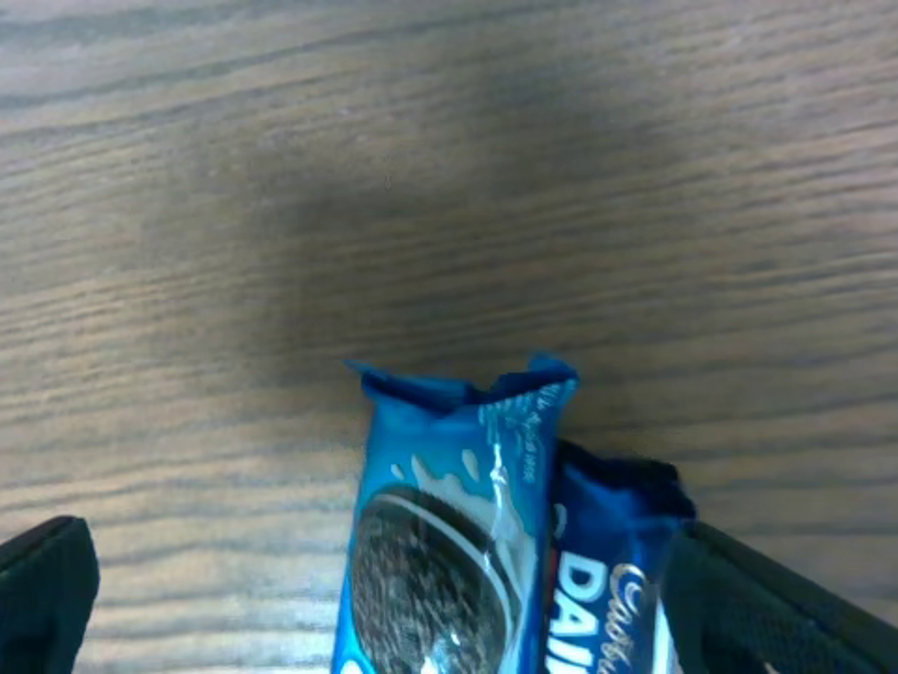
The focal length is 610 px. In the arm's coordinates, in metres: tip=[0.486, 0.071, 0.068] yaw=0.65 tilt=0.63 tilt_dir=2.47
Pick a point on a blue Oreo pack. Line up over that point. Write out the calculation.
Blue Oreo pack: pixel (442, 607)
Going straight down, the gripper lands at: (398, 522)
Gap right in the image ≈ 0.009 m
Gap up in the image ≈ -0.016 m
Image right, in the arm's axes = (cos(yaw), sin(yaw)) = (cos(0.65), sin(0.65)) = (0.796, 0.605)
Image up, in the arm's axes = (-sin(yaw), cos(yaw)) = (-0.605, 0.796)
Move = gap right × image right + gap up × image up = 0.009 × (0.796, 0.605) + (-0.016) × (-0.605, 0.796) = (0.017, -0.007) m
New position = tip + move = (0.486, 0.071) + (0.017, -0.007) = (0.503, 0.064) m
Length of the move = √(0.017² + (-0.007)²) = 0.018 m
Lined up before moving (within 0.02 m)? 0.018 < 0.02, so yes
